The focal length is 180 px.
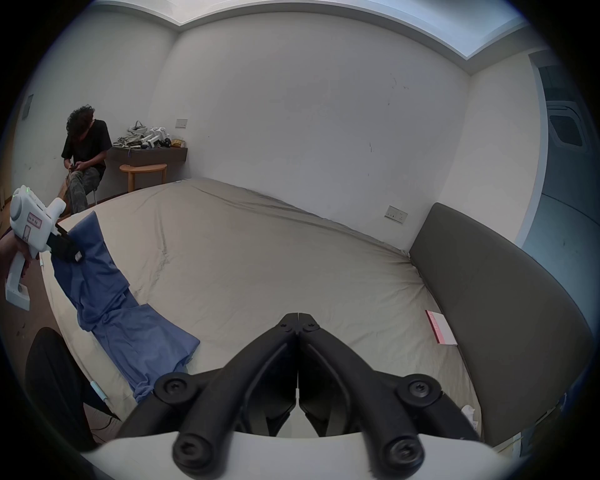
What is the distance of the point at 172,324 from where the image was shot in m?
0.335

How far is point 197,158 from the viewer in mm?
1414

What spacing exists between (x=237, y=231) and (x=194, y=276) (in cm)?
36.6

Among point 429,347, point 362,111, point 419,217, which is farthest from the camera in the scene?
point 419,217

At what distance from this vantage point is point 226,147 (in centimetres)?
132.0

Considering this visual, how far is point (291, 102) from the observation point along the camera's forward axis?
3.561ft

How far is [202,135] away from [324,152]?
1.159 metres

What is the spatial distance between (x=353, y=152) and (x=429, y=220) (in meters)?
0.779

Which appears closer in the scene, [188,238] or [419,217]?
[188,238]

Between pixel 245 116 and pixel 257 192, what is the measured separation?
0.673 meters

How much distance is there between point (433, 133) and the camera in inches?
36.90

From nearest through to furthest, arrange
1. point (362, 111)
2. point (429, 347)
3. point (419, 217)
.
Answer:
point (429, 347)
point (362, 111)
point (419, 217)

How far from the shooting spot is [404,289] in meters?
0.814

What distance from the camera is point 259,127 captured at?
3.958ft

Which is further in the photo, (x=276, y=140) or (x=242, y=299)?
(x=276, y=140)

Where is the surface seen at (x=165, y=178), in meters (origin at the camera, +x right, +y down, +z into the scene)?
(-1.206, -0.554, 1.230)

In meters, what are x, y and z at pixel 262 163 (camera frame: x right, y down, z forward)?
(-0.308, -0.623, 1.326)

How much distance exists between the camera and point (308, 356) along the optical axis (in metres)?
0.076

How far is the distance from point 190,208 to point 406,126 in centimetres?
155.9

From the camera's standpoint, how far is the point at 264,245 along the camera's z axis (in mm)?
796

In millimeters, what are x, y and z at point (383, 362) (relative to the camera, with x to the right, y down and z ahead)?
(252, 369, 412)

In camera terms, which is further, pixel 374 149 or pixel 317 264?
pixel 374 149

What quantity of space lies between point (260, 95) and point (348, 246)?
4.436ft
